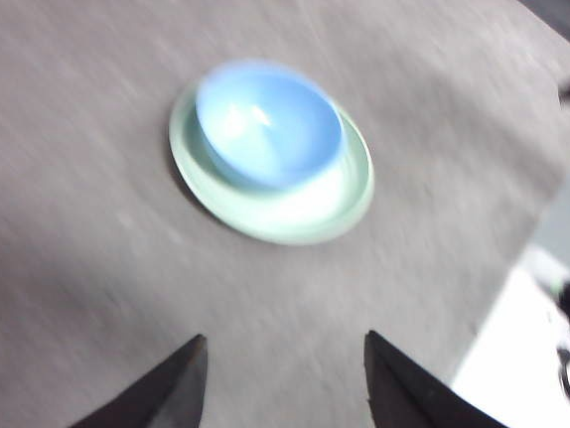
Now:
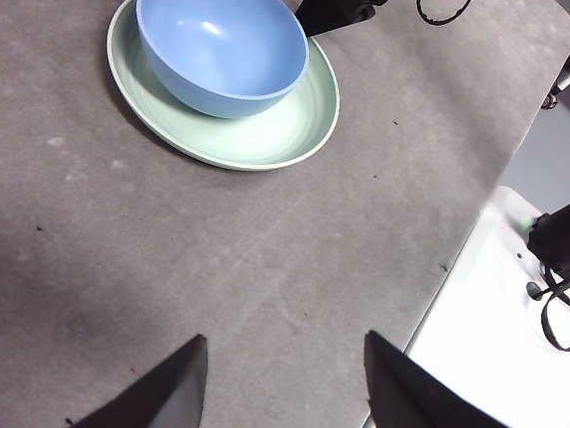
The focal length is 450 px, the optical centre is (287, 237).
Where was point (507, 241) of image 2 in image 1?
[538, 306]
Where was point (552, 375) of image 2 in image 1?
out of view
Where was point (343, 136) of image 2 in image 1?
[375, 204]
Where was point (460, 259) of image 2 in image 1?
[488, 323]
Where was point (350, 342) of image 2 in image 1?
hidden
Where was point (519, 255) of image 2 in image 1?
[550, 320]
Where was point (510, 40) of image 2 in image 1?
[543, 102]
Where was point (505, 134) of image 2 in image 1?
[537, 196]
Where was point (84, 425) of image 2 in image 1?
on the gripper
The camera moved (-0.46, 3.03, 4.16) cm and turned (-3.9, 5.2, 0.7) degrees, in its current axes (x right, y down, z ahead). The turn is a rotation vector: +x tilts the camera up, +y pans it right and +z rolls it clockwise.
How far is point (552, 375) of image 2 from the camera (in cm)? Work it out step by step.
In image 1: out of view, so can't triangulate
Estimated depth ≈ 41.2 cm
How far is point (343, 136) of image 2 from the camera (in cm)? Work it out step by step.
In image 1: (375, 204)
Lens distortion: small
Corrected for the turn = (375, 204) rotated by (3.9, -5.2, -0.7) degrees = (333, 173)
Shift in y = 173 − 136 = 37 px
Pixels from centre = 173 − 237 = -64 px
Depth = (focal length × move down − pixels from centre × move ahead) ÷ shift = (450 × 3.03 − (-64) × 4.16) ÷ 37 = (1363.5 − (-266.24)) ÷ 37 = 1629.74 ÷ 37 = 44.0 cm
